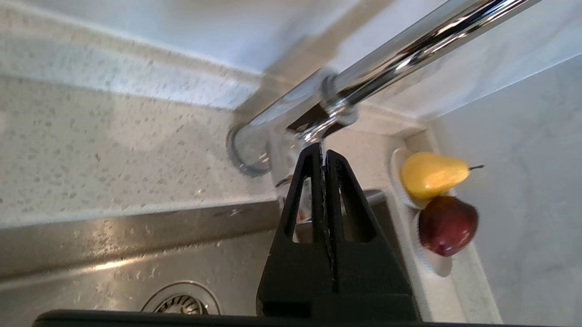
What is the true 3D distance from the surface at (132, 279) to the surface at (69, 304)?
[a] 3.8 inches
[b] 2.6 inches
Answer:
[b] 2.6 inches
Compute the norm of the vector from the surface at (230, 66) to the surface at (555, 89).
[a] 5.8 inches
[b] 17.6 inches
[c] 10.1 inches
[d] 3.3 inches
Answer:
[b] 17.6 inches
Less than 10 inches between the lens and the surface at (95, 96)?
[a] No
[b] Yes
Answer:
[b] Yes
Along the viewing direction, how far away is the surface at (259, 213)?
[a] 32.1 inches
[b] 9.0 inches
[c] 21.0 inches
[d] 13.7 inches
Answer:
[d] 13.7 inches
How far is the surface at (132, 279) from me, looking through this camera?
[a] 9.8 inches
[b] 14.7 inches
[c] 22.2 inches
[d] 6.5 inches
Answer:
[b] 14.7 inches
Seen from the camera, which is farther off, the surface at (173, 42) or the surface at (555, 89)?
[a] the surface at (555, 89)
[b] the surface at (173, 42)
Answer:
[a] the surface at (555, 89)
